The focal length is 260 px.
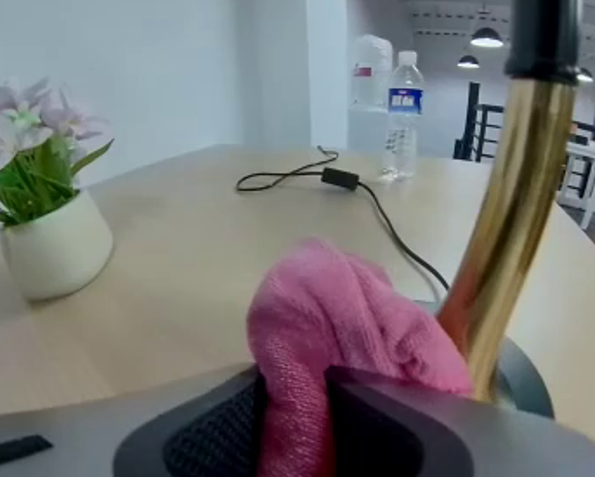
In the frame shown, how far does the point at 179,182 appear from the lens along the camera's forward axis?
19.91 inches

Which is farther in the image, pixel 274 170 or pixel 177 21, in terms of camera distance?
pixel 177 21

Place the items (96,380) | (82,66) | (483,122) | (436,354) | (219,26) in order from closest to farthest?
(436,354) → (96,380) → (82,66) → (219,26) → (483,122)

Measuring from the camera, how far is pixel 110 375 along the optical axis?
13.9 cm

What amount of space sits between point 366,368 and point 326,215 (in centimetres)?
25.7

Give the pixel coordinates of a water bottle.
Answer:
(403, 113)

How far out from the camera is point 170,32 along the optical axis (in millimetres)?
656

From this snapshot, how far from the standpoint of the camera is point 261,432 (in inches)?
3.51

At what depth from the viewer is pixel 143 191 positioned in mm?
471

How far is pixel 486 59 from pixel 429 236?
17.985 ft

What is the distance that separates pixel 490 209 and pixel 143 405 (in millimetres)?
112

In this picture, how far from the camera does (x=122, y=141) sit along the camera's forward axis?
631mm

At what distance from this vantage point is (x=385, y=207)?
14.23 inches

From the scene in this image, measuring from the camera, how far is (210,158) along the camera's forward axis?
2.292 feet

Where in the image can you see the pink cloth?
(335, 318)

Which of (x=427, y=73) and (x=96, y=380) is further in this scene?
(x=427, y=73)

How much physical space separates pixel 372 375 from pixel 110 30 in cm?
90.3

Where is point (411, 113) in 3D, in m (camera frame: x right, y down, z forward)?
(0.200, -0.219, 0.409)

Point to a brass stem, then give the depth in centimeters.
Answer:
[517,214], 5.4 centimeters

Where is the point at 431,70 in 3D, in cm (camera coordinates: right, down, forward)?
(240.4, -304.4, 391.7)
